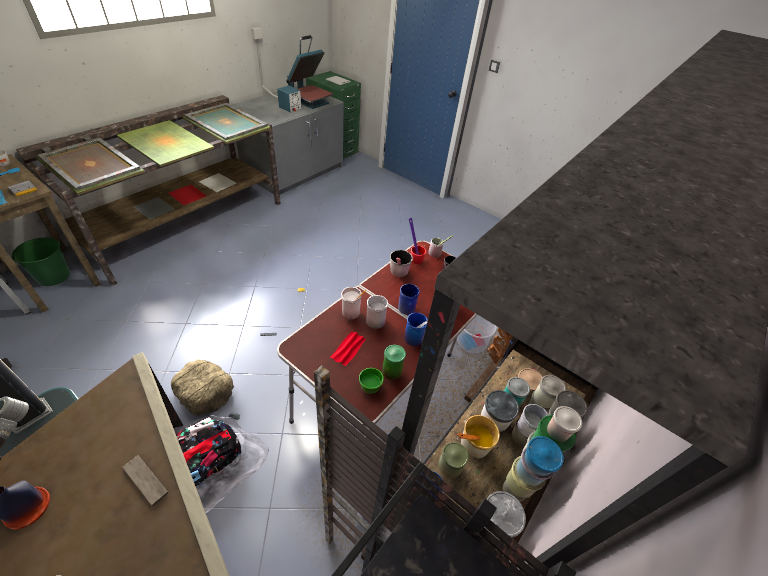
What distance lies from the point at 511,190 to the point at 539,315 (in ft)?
11.73

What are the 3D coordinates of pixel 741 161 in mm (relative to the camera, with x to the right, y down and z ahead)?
(868, -307, 991)

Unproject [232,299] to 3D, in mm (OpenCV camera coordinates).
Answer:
(-1131, 86, 3046)

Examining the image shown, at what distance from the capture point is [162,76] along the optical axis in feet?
10.60

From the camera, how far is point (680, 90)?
1360 millimetres

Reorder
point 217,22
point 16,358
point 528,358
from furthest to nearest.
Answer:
point 217,22 > point 16,358 > point 528,358

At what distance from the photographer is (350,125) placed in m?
4.53

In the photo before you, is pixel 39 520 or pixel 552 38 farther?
pixel 552 38

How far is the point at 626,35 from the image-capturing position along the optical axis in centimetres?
273.8

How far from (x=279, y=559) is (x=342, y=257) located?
2.20 metres

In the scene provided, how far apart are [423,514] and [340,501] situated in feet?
2.36

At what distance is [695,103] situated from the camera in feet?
4.19

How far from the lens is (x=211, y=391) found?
235.1 cm

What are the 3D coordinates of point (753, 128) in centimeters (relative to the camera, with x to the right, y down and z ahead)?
(105.1, -45.4, 116.0)

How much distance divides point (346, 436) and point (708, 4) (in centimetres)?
319.4

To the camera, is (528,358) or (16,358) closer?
(528,358)

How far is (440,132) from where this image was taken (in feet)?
12.86

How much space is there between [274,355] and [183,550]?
4.754 ft

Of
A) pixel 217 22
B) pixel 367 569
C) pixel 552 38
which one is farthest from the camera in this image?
pixel 217 22

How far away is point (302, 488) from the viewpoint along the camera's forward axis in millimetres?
2146

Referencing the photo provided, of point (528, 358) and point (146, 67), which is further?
point (146, 67)

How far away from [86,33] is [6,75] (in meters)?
0.56

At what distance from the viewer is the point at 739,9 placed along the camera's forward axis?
2352 mm
